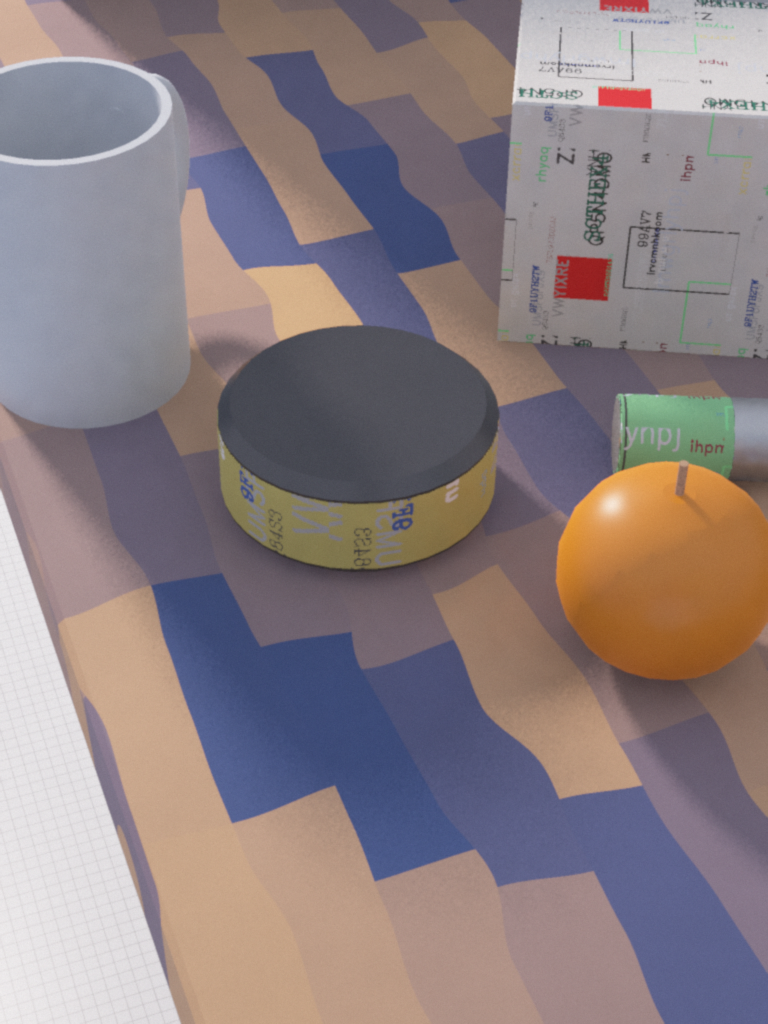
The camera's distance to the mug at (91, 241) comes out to 53.5 cm.
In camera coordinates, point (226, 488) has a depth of 53.8 cm.
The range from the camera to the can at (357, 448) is 51.8 cm.
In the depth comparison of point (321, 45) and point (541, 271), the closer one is point (541, 271).
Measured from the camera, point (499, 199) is 69.0 cm away.
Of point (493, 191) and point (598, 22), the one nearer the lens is point (598, 22).
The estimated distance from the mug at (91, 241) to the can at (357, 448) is 10.3 cm.
